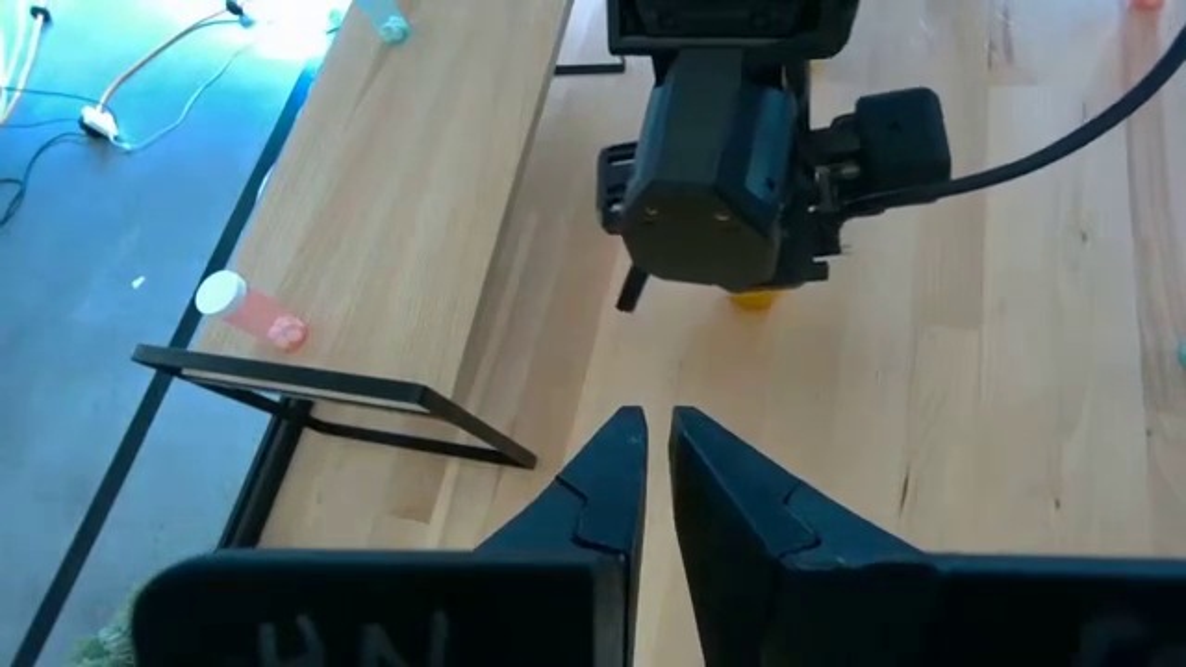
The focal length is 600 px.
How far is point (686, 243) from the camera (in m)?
0.22
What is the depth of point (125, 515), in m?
1.46
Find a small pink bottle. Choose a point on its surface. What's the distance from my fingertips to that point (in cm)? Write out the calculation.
Where the fingertips would meet: pixel (653, 444), depth ≈ 11.0 cm
Small pink bottle: pixel (228, 302), depth ≈ 32.4 cm
Ahead = object depth - fingertip depth = 32.4 - 11.0 = 21.4 cm
Right of the fingertips ≈ -21.1 cm
Down from the fingertips ≈ -3.9 cm
Distance = √(ahead² + right² + down²) = √(21.4² + (-21.1)² + (-3.9)²) = 30.3 cm
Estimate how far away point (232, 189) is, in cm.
180.9
